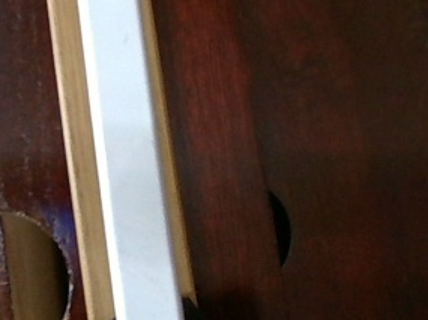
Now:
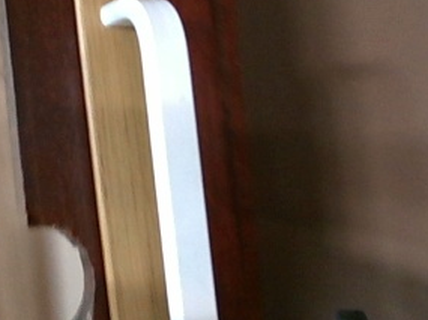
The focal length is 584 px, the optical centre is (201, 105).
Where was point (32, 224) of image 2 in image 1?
moved
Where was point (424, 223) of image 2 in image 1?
out of view
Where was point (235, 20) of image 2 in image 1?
out of view
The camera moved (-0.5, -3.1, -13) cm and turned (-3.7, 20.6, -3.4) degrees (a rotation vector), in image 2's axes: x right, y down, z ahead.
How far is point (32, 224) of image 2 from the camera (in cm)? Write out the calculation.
Match in image 1: it moved, so can't triangulate
Depth ≈ 18.1 cm
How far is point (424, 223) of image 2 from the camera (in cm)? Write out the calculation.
Match in image 1: out of view, so can't triangulate
Depth ≈ 26.7 cm
